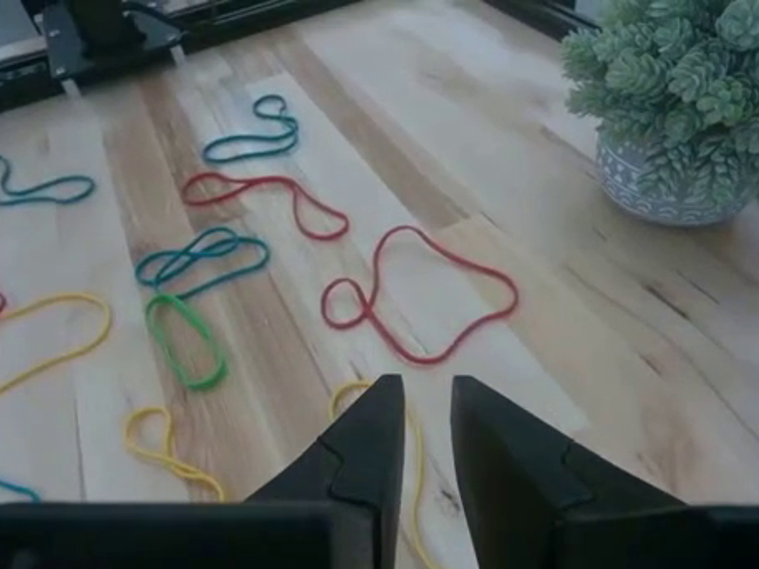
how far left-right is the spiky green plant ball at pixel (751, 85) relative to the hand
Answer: 14.7 centimeters to the right, roughly.
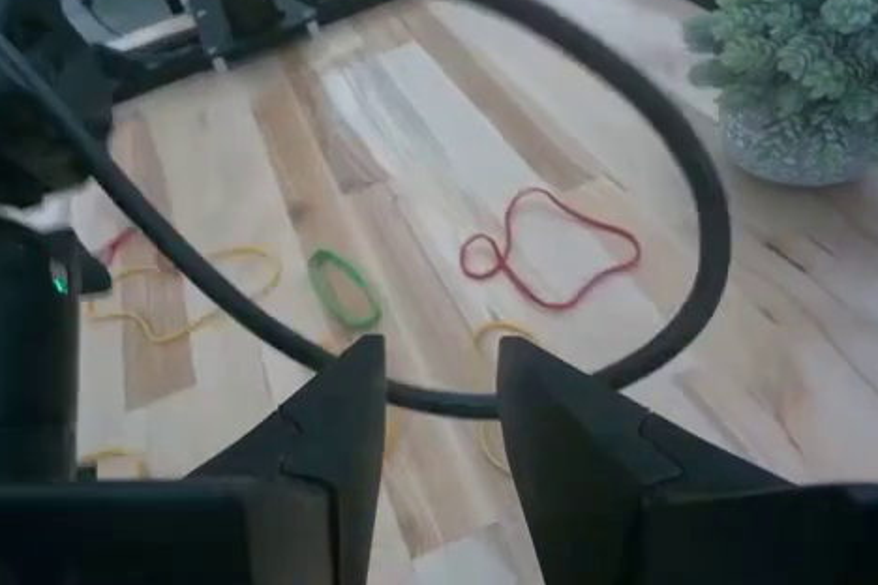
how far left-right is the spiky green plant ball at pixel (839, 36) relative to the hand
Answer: 20.6 centimeters to the right, roughly.
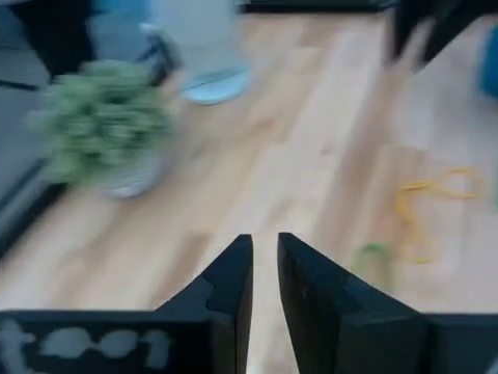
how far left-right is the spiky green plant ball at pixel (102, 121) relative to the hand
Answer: 14.2 centimeters to the left, roughly.
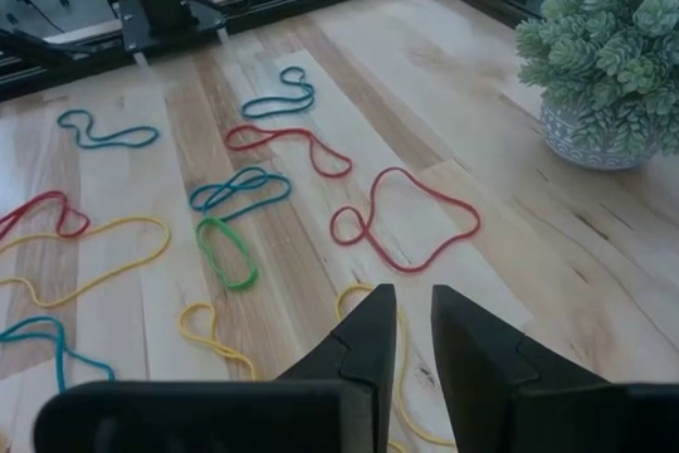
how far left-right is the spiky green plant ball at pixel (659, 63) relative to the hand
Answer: 14.5 centimeters to the right, roughly.
